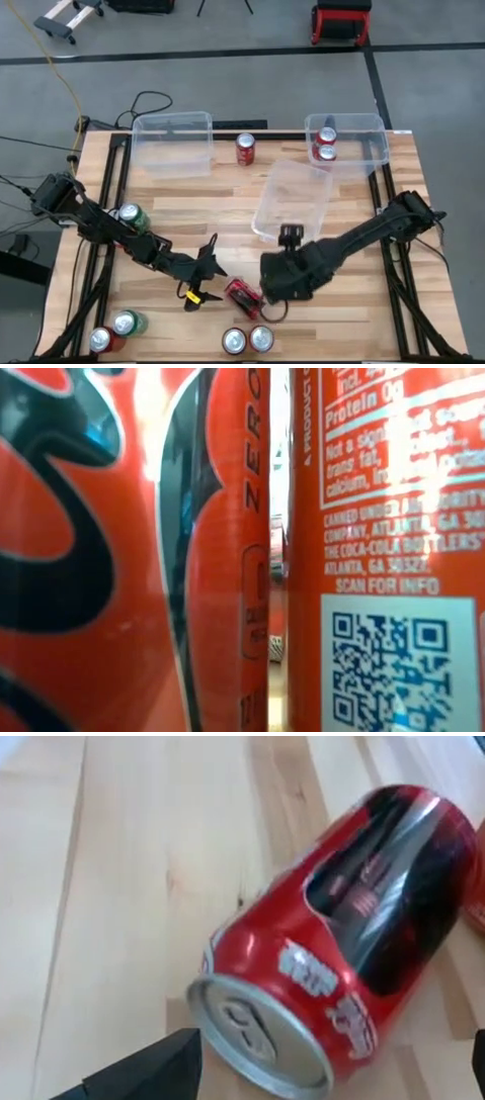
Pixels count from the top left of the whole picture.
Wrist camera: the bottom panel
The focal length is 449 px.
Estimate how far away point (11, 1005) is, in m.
0.162
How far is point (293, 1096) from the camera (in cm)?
15.8
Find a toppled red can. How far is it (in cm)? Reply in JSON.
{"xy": [336, 934], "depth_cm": 13.0}
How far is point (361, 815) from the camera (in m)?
0.166
